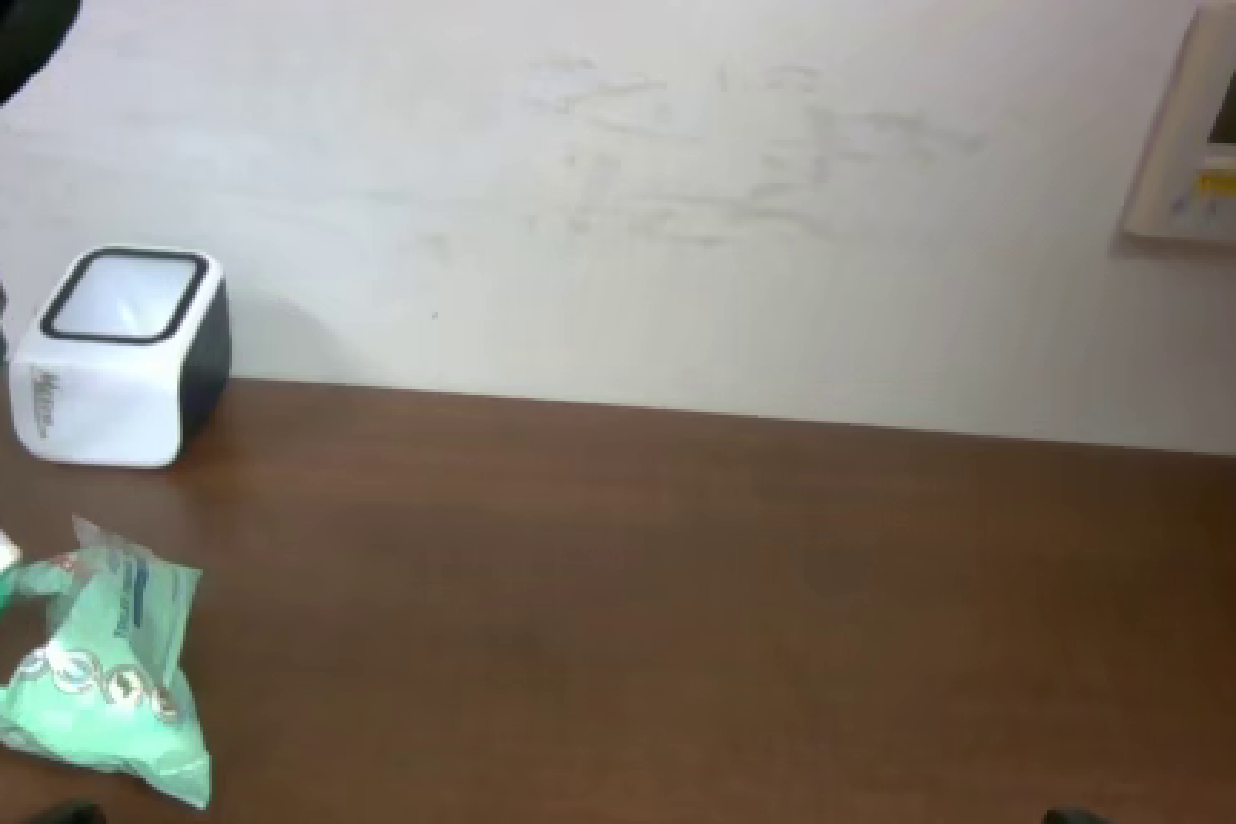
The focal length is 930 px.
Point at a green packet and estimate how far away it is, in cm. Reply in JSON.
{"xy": [90, 710], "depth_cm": 29.7}
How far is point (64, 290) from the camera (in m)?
0.521
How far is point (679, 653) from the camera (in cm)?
40.0
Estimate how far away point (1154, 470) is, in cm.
60.3
